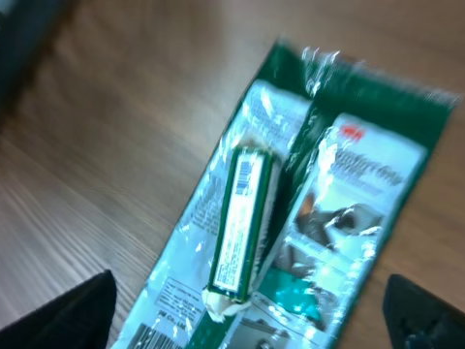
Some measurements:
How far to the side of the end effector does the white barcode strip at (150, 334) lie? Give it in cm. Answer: 7.2 centimetres left
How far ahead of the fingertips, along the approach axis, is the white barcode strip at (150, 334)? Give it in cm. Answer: 8.3 centimetres
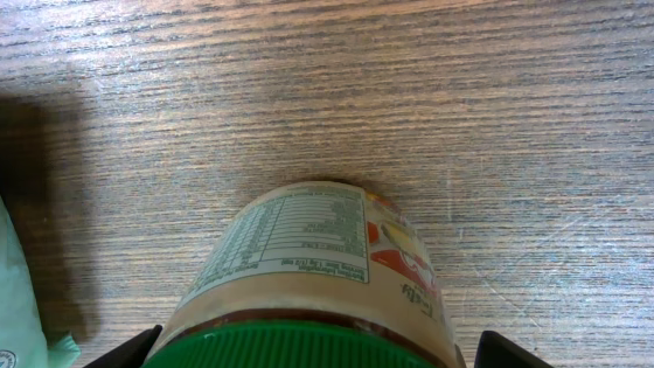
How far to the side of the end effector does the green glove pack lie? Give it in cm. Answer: 10.1 centimetres left
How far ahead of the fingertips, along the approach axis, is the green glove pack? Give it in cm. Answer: 1.6 centimetres
